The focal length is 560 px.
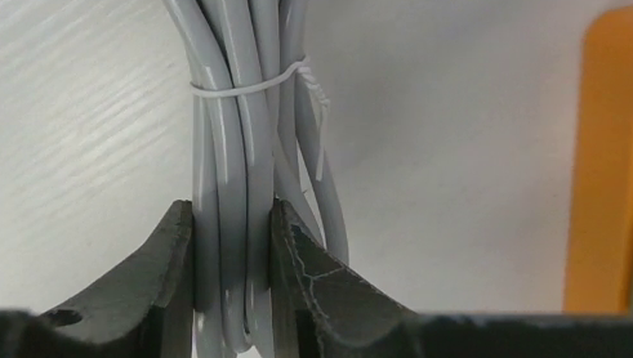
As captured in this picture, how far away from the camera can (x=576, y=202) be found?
8.64 inches

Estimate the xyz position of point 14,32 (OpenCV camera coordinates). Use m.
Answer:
(-0.097, -0.047, 0.166)

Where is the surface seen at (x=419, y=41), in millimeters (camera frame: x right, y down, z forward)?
(33, -45, 186)

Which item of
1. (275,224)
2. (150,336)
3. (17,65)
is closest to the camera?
(150,336)

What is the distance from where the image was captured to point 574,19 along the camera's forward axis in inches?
7.45

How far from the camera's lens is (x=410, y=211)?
0.216 meters

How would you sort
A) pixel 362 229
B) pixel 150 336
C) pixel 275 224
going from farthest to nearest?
pixel 362 229 > pixel 275 224 > pixel 150 336

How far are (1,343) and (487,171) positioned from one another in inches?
7.69

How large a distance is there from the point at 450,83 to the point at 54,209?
0.487 ft

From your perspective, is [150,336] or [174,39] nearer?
[150,336]

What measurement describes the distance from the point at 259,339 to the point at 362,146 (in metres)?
0.084

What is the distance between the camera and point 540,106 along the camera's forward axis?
20.2 centimetres

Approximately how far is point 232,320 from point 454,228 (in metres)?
0.113

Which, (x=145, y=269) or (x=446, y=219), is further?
(x=446, y=219)

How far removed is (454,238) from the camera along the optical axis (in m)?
0.224

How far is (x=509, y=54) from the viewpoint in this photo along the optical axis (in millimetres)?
192

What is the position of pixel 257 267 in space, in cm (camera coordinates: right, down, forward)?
(-1.5, 2.1, 13.7)

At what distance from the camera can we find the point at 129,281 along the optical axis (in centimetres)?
8.8

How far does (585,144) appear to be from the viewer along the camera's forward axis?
205 mm

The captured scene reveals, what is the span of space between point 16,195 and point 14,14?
0.067m

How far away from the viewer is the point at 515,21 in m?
0.187

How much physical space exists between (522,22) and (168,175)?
0.130 m

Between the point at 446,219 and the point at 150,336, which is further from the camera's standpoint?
the point at 446,219
